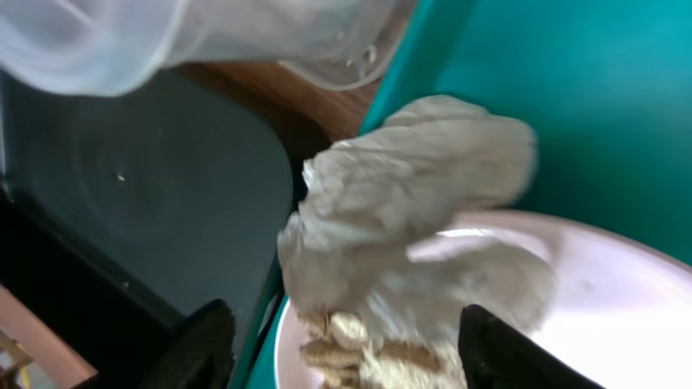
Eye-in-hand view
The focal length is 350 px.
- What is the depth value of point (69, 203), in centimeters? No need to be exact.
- It's 25 centimeters away.
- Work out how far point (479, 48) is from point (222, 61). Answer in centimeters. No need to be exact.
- 11 centimeters
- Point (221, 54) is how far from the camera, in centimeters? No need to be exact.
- Point (221, 54) sits about 15 centimeters away.
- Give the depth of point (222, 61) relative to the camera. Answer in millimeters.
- It's about 158 millimeters away.
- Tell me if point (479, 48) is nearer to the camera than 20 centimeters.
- Yes
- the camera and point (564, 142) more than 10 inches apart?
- No
